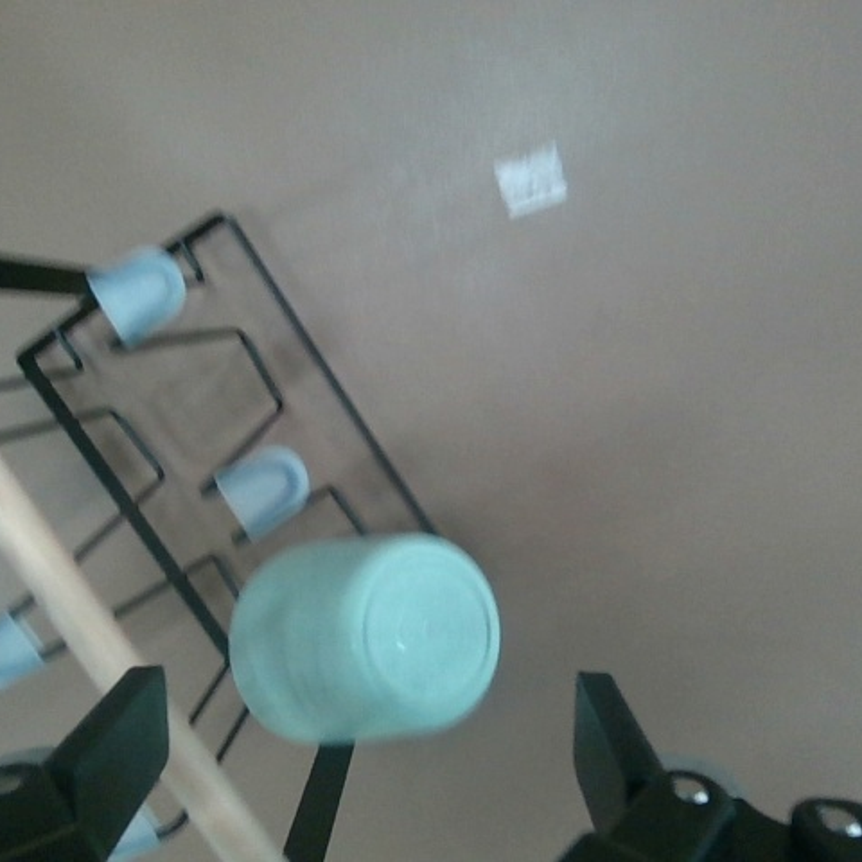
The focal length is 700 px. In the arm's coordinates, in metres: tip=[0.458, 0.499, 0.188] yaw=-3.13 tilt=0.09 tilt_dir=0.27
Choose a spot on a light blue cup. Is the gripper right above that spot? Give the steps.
Light blue cup: at (365, 638)
Where the gripper would land: (400, 606)
Offset right in the picture ≈ -0.010 m
Offset up in the picture ≈ -0.008 m
Picture right, in the arm's axes = (cos(yaw), sin(yaw)) = (cos(-3.13), sin(-3.13)) = (-1.000, -0.012)
Picture up, in the arm's axes = (-sin(yaw), cos(yaw)) = (0.012, -1.000)
Move = offset right × picture right + offset up × picture up = -0.010 × (-1.000, -0.012) + (-0.008) × (0.012, -1.000) = (0.010, 0.008) m
New position = tip + move = (0.458, 0.499) + (0.010, 0.008) = (0.468, 0.507) m
Distance to move = √(0.010² + 0.008²) = 0.013 m
Lined up (within 0.02 m)? 0.013 < 0.02, so yes
